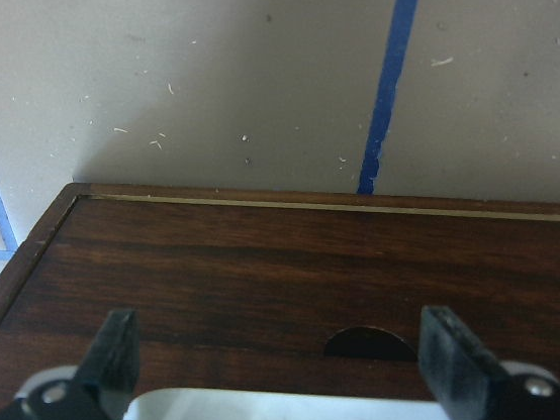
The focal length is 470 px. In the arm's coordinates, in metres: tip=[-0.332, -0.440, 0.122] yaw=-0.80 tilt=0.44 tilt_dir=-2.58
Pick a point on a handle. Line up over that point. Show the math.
Handle: at (267, 412)
Spot straight below the gripper: (291, 132)
Gap right in the image ≈ -0.003 m
Gap up in the image ≈ -0.065 m
Image right, in the arm's axes = (cos(yaw), sin(yaw)) = (cos(-0.80), sin(-0.80)) = (0.697, -0.717)
Image up, in the arm's axes = (-sin(yaw), cos(yaw)) = (0.717, 0.697)
Move = gap right · image right + gap up · image up = -0.003 · (0.697, -0.717) + (-0.065) · (0.717, 0.697) = (-0.049, -0.043) m
Goal = tip + move = (-0.332, -0.440) + (-0.049, -0.043) = (-0.381, -0.483) m
Length of the move = √((-0.049)² + (-0.043)²) = 0.065 m
Already lined up (within 0.02 m)? 0.065 ≥ 0.02, so no
